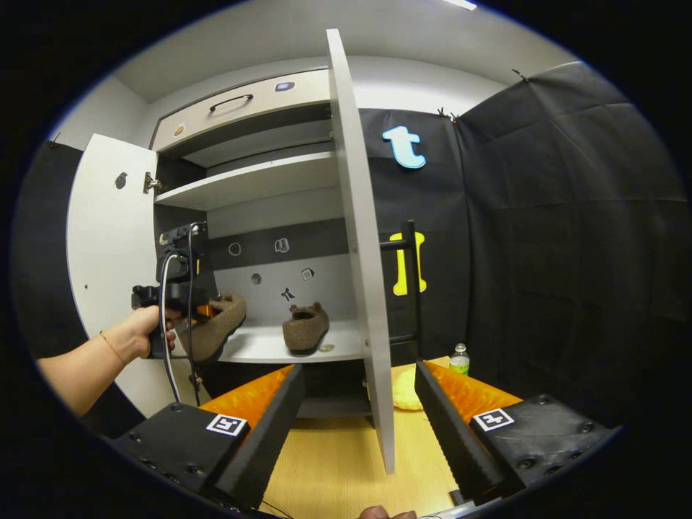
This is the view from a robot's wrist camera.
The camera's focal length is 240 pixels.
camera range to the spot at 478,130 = 0.879 m
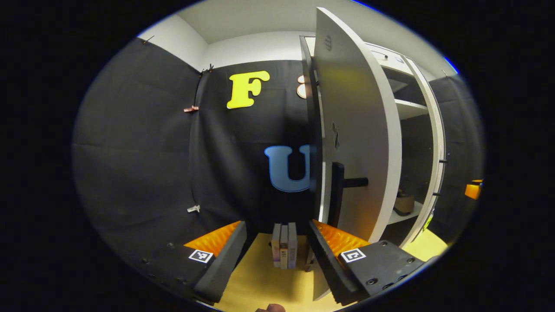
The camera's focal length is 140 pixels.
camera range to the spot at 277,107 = 0.864 m
